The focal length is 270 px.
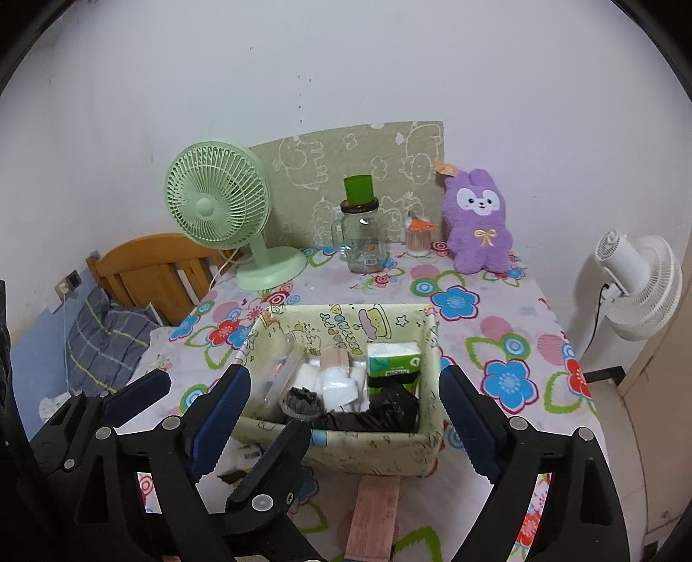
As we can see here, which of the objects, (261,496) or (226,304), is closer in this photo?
(261,496)

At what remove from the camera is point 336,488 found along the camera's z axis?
215 mm

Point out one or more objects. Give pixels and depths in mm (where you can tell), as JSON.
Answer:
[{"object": "purple plush bunny", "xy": [477, 220], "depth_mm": 438}, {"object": "green tissue pack", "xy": [394, 361], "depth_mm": 247}, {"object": "grey rolled sock", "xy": [301, 402], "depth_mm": 233}, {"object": "white floor fan", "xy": [636, 281]}, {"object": "pink folded cloth", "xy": [374, 519], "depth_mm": 176}, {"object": "pale yellow cartoon-print fabric box", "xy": [346, 448], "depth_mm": 176}]

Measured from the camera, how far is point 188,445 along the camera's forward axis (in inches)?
2.45

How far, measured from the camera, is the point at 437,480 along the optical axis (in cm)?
20.3

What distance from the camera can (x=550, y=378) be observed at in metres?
0.257

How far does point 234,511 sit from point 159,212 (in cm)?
89.6

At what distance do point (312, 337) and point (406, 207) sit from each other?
0.399m

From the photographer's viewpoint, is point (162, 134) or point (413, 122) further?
point (162, 134)

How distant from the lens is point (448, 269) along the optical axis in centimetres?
49.5

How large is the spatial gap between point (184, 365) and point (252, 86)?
60.2 centimetres

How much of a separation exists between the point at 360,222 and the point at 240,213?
0.212 metres

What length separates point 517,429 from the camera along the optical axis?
0.208 feet

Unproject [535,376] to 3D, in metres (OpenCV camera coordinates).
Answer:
(0.245, 0.104, 0.266)

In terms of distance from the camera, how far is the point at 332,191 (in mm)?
580

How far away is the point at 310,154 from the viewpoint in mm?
535

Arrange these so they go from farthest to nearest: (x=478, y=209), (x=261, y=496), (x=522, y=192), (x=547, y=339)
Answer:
(x=522, y=192) > (x=478, y=209) > (x=547, y=339) > (x=261, y=496)

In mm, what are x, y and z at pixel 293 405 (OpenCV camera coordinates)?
(-48, 103, 234)
